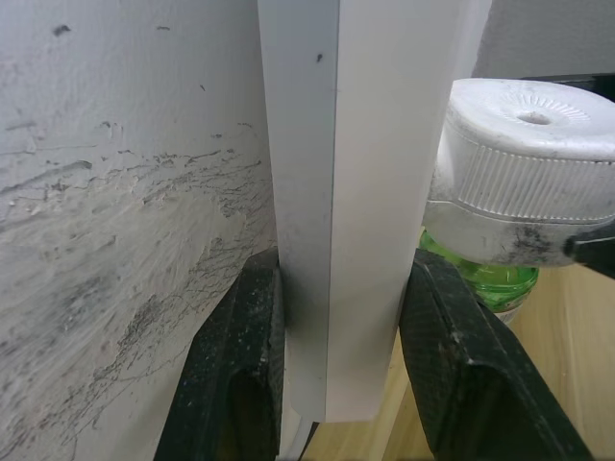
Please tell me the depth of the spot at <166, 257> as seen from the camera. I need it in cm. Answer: 12.8 cm
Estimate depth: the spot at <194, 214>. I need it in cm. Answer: 13.4 cm
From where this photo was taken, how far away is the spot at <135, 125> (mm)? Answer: 101 mm
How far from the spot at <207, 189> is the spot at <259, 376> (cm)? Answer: 8.9 cm
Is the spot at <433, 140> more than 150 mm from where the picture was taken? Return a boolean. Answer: False
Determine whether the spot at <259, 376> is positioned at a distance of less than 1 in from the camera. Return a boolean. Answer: False
